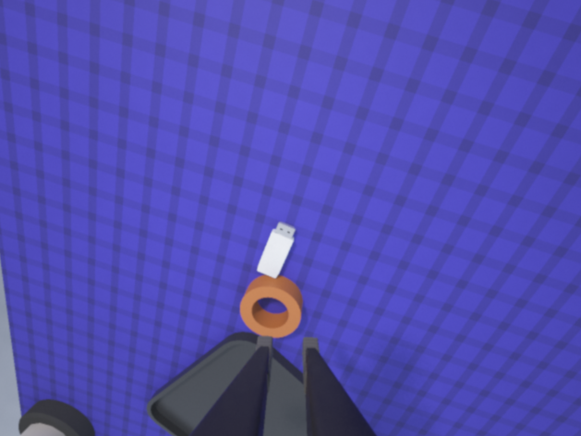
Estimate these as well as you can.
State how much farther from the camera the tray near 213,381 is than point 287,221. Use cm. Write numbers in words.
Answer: seven centimetres
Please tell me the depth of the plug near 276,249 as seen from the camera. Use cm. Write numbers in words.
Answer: twenty-two centimetres
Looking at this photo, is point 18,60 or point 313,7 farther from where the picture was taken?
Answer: point 18,60
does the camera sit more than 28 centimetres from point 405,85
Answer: nope
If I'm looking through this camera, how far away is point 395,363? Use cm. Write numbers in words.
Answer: twenty-five centimetres
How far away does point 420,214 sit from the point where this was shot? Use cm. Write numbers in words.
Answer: twenty centimetres
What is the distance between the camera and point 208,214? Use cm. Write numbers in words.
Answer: twenty-three centimetres
